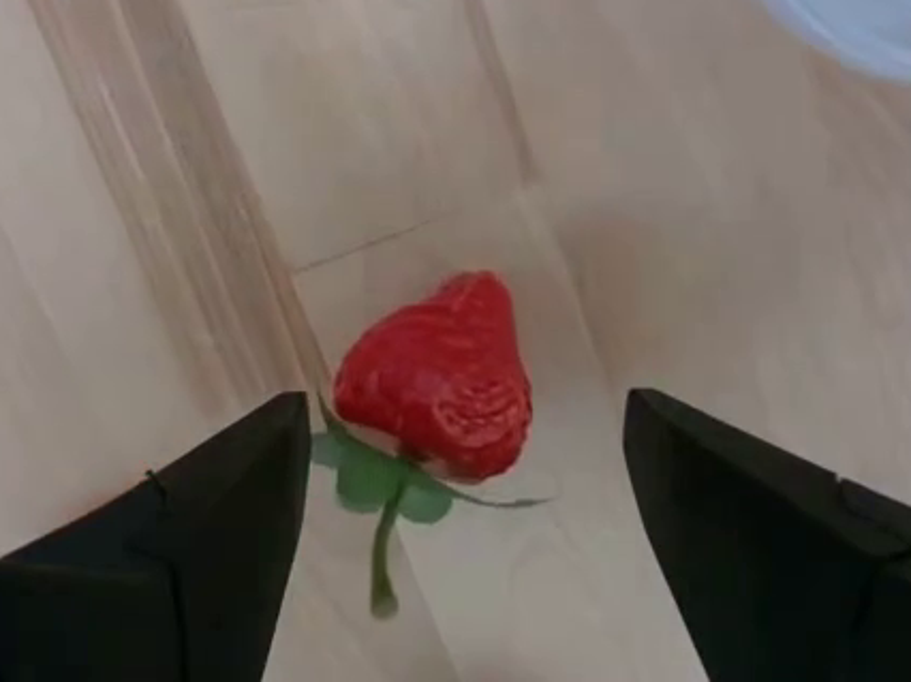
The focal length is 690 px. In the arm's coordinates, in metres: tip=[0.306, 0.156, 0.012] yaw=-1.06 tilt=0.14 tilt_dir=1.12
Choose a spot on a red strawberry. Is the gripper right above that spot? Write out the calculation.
Red strawberry: at (430, 385)
Where the gripper would land: (464, 416)
Offset right in the picture ≈ -0.005 m
Offset up in the picture ≈ 0.010 m
Picture right, in the arm's axes = (cos(yaw), sin(yaw)) = (cos(-1.06), sin(-1.06)) = (0.489, -0.872)
Picture up, in the arm's axes = (-sin(yaw), cos(yaw)) = (0.872, 0.489)
Move = offset right · picture right + offset up · picture up = -0.005 · (0.489, -0.872) + 0.010 · (0.872, 0.489) = (0.006, 0.009) m
Target = tip + move = (0.306, 0.156) + (0.006, 0.009) = (0.312, 0.165) m
Distance to move = √(0.006² + 0.009²) = 0.011 m
Lined up (within 0.02 m)? 0.011 < 0.02, so yes
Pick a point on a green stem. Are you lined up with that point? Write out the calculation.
Green stem: at (383, 595)
Where the gripper would land: (464, 416)
Offset right in the picture ≈ -0.015 m
Offset up in the picture ≈ -0.048 m
Picture right, in the arm's axes = (cos(yaw), sin(yaw)) = (cos(-1.06), sin(-1.06)) = (0.489, -0.872)
Picture up, in the arm's axes = (-sin(yaw), cos(yaw)) = (0.872, 0.489)
Move = offset right · picture right + offset up · picture up = -0.015 · (0.489, -0.872) + (-0.048) · (0.872, 0.489) = (-0.049, -0.010) m
Target = tip + move = (0.306, 0.156) + (-0.049, -0.010) = (0.257, 0.146) m
Distance to move = √((-0.049)² + (-0.010)²) = 0.050 m
Lined up (within 0.02 m)? 0.050 ≥ 0.02, so no
